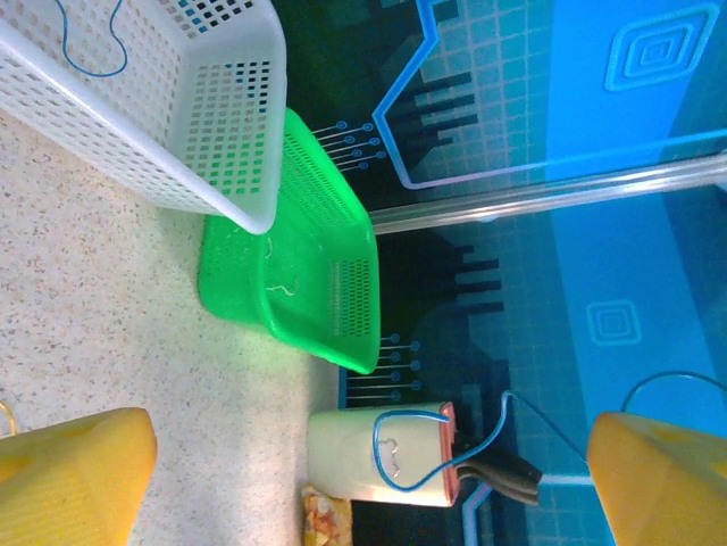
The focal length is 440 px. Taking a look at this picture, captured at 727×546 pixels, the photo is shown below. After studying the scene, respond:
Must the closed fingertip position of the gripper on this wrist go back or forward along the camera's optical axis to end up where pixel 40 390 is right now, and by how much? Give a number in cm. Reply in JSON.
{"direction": "forward", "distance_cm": 19.9}

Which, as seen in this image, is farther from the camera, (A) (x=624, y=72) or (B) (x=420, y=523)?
(B) (x=420, y=523)

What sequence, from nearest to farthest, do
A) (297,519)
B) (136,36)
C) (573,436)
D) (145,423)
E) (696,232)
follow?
1. (145,423)
2. (136,36)
3. (297,519)
4. (573,436)
5. (696,232)

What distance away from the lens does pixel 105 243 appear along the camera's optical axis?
0.355m

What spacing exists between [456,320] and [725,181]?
1.719 ft

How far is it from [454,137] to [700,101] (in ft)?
1.193

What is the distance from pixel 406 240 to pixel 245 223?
603 millimetres

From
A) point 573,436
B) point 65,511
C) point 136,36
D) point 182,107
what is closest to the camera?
point 65,511

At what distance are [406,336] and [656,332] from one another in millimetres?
421

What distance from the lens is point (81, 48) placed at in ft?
1.135

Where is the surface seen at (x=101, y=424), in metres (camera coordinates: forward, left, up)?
(0.081, 0.048, -0.028)

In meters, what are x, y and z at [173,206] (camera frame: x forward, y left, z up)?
(0.394, 0.170, 0.059)

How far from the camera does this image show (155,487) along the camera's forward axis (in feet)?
1.224

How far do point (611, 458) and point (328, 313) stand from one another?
66.9 centimetres

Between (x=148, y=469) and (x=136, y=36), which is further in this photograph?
(x=136, y=36)

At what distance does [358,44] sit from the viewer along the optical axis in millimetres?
576

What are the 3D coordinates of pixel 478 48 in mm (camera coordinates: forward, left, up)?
(582, -153, 296)

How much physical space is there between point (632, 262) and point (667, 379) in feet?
0.666

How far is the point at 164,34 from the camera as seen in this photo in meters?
0.443

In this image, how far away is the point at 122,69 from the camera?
0.379 metres

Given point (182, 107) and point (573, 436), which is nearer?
point (182, 107)

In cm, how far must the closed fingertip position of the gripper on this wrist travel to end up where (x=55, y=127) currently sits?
31.6

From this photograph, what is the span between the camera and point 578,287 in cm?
78.4

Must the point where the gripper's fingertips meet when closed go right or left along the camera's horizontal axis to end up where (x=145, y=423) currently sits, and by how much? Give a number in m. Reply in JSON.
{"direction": "left", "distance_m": 0.047}

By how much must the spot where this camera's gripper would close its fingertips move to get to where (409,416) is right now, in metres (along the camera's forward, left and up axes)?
(0.519, -0.063, -0.166)

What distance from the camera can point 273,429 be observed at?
1.859ft

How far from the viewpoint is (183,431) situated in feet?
1.354
